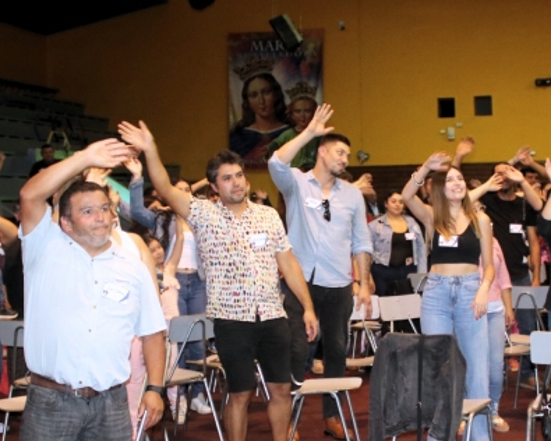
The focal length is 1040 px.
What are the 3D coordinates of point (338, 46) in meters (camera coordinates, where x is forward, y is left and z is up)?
(19.49, -1.18, 3.22)

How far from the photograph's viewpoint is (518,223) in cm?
857

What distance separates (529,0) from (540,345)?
585 inches

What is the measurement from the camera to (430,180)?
17.9ft

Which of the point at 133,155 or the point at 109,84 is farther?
the point at 109,84

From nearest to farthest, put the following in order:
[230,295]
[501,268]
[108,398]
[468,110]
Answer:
[108,398] < [230,295] < [501,268] < [468,110]

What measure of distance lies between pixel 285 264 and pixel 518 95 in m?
14.4

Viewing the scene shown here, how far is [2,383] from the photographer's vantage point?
690 cm

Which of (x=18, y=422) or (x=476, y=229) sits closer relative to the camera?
(x=476, y=229)

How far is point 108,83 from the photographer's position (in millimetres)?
20965

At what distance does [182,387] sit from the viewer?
693 centimetres

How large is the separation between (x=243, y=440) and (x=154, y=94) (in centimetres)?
1612

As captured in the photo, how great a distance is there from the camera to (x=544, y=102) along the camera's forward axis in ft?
60.8

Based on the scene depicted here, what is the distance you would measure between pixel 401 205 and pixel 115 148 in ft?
21.3

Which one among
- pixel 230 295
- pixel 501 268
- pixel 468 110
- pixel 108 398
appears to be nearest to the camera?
pixel 108 398

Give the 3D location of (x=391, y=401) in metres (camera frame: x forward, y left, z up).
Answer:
(4.80, -0.54, -0.85)

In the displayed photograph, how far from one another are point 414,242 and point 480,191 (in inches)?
117

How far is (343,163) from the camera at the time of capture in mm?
5634

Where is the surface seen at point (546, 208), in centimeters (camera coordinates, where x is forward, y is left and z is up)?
(541, -143, 7)

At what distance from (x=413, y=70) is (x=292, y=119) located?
243cm

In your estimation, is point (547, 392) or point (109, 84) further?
point (109, 84)

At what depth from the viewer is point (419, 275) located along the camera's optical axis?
8.28m

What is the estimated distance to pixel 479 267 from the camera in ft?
17.2
